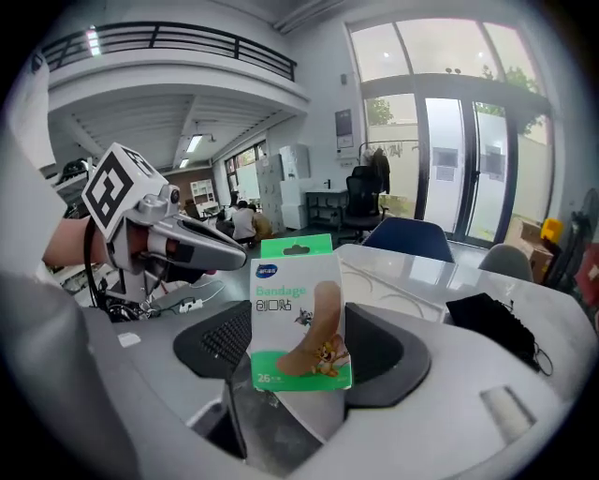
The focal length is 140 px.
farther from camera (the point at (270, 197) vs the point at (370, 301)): point at (270, 197)
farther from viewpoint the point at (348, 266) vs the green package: point at (348, 266)
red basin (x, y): red basin not found
